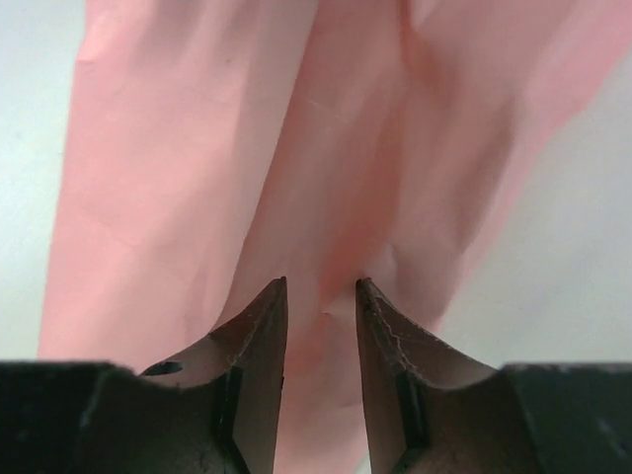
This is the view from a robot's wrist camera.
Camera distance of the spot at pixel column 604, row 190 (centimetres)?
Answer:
15.3 centimetres
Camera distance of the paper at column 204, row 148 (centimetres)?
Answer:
17.3 centimetres
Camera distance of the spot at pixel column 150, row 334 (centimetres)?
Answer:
17.5 centimetres
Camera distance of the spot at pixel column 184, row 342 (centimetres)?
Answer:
17.2 centimetres
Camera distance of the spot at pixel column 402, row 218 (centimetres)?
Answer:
15.6 centimetres
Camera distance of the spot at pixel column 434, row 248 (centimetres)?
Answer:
15.6 centimetres
